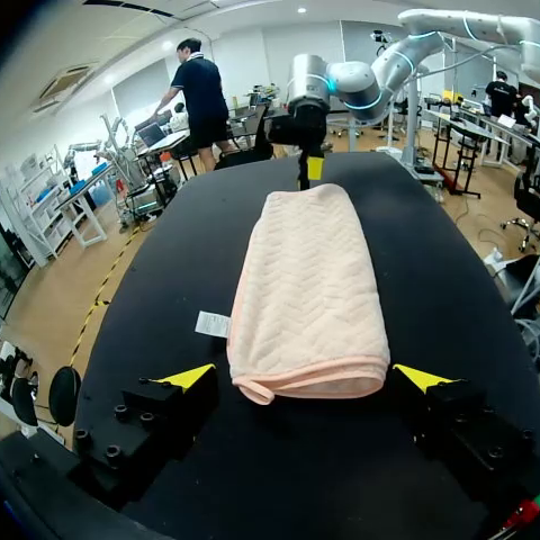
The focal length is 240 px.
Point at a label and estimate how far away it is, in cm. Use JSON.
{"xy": [209, 323], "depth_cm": 27.4}
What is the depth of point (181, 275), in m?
0.365
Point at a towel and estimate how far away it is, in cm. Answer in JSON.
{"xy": [307, 336], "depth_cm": 22.1}
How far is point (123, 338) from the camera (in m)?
0.285
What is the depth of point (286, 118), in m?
0.383
